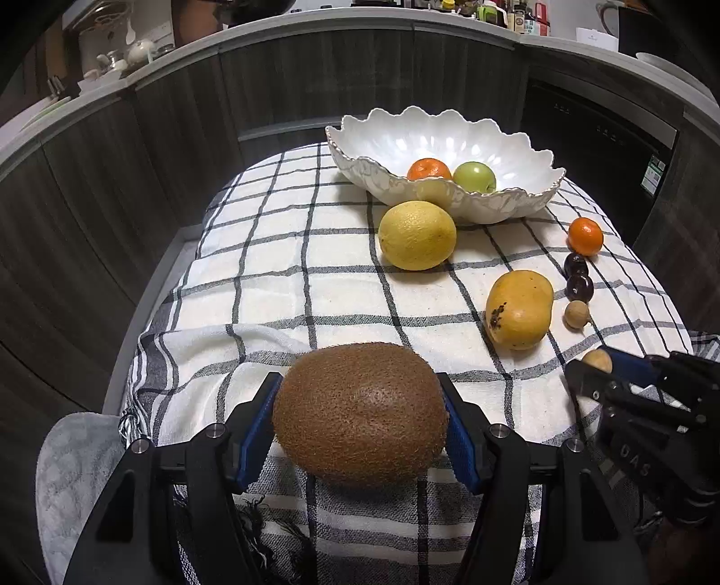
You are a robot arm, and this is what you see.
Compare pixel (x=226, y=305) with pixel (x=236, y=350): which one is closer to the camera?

Pixel (x=236, y=350)

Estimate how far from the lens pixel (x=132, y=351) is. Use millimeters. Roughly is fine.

693 mm

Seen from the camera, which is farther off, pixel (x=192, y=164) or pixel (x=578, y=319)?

Pixel (x=192, y=164)

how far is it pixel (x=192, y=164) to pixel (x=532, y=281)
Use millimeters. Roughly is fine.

1084 mm

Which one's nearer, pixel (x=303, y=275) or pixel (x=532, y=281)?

Pixel (x=532, y=281)

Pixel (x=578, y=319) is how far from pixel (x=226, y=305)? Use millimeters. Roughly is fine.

279 mm

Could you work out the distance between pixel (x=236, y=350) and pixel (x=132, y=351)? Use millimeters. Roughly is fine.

858 mm

